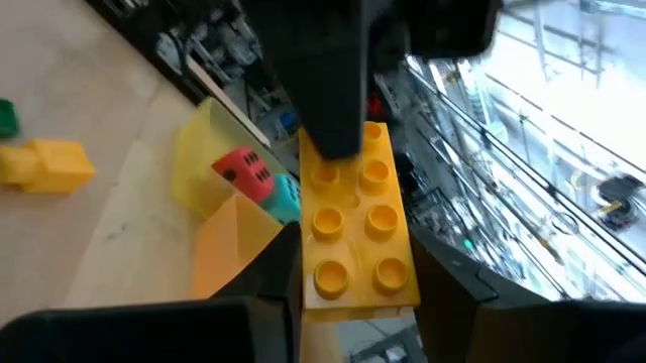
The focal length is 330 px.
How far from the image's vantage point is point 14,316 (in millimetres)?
200

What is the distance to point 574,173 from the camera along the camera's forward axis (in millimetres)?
3647

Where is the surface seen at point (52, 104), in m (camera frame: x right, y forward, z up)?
(-0.263, 0.312, 0.076)

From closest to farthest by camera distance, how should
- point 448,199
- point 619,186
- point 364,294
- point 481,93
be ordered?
1. point 364,294
2. point 619,186
3. point 481,93
4. point 448,199

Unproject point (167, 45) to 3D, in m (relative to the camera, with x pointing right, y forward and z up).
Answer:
(-0.276, 0.568, 0.240)

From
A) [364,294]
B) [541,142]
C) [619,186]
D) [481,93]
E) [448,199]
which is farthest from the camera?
[448,199]

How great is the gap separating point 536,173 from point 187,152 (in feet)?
15.65

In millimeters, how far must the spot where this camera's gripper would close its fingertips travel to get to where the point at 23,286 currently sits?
236

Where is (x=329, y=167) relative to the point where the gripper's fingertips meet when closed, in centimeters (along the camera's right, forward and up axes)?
(-0.9, 0.0, 2.4)

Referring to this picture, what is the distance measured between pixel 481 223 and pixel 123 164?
17.762 feet

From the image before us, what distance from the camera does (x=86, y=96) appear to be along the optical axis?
359mm

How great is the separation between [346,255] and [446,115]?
17.591 ft

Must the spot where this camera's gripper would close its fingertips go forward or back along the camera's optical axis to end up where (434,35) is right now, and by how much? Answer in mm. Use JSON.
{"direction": "forward", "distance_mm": 62}

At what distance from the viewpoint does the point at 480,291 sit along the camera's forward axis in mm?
63

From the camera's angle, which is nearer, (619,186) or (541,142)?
(619,186)

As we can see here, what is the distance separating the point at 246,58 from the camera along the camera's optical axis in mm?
2066

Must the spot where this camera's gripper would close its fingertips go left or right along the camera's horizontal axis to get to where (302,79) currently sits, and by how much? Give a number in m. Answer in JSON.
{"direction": "left", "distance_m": 0.018}

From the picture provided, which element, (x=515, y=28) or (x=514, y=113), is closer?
(x=515, y=28)

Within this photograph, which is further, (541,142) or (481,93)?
(481,93)

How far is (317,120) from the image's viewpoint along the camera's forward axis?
101 mm

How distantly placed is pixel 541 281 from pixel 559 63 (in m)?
2.86

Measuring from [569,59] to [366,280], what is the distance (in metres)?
4.18

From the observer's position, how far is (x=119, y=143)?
0.37 metres

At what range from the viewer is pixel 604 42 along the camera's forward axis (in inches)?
111.99

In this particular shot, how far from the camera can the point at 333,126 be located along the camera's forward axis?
0.10 meters

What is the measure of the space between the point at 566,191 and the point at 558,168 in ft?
0.93

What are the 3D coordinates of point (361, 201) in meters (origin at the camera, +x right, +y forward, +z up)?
(0.012, 0.104, -0.006)
